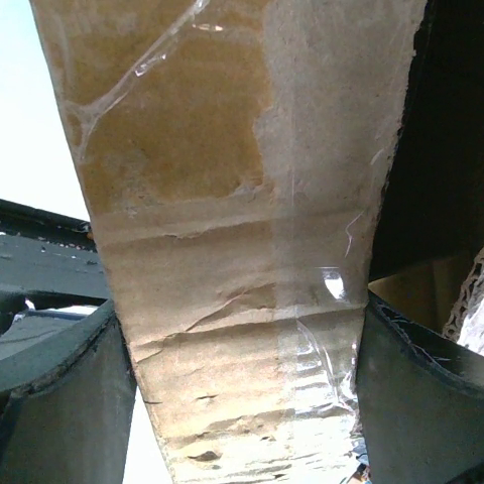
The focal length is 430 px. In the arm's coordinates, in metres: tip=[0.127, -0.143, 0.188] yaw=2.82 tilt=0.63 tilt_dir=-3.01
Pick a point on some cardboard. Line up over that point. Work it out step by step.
Cardboard: pixel (231, 98)
Where the gripper would land: (92, 129)
Error right in the picture ≈ -0.023 m, after correcting for the viewing angle (in raw pixels, the point is right of the landing spot)
Error up in the picture ≈ 0.079 m
Picture right, in the arm's axes = (cos(yaw), sin(yaw)) = (cos(2.82), sin(2.82)) = (-0.949, 0.316)
Picture up, in the arm's axes = (-sin(yaw), cos(yaw)) = (-0.316, -0.949)
Move = error right * picture right + error up * picture up = -0.023 * (-0.949, 0.316) + 0.079 * (-0.316, -0.949) = (-0.003, -0.082) m
Target = tip + move = (0.127, -0.143) + (-0.003, -0.082) = (0.124, -0.225) m
Length of the move = sqrt((-0.003)^2 + (-0.082)^2) = 0.082 m
Lined up to begin with (within 0.02 m)? 0.082 >= 0.02, so no
